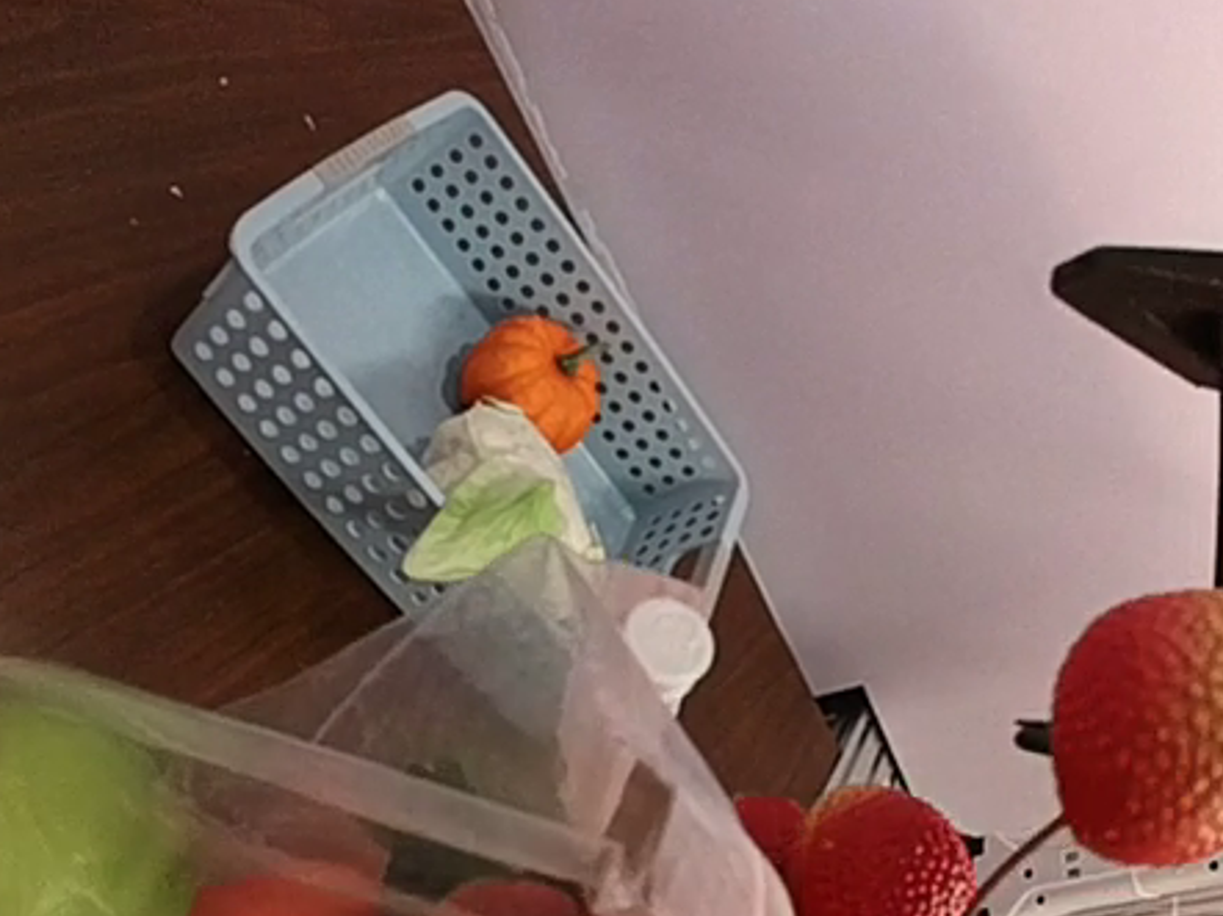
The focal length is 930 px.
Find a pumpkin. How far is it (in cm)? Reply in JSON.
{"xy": [529, 363], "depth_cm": 47.7}
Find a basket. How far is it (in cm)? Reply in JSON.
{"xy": [374, 267], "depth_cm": 46.3}
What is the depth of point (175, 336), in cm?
34.1
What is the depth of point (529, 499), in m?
0.38
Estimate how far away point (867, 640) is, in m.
0.79
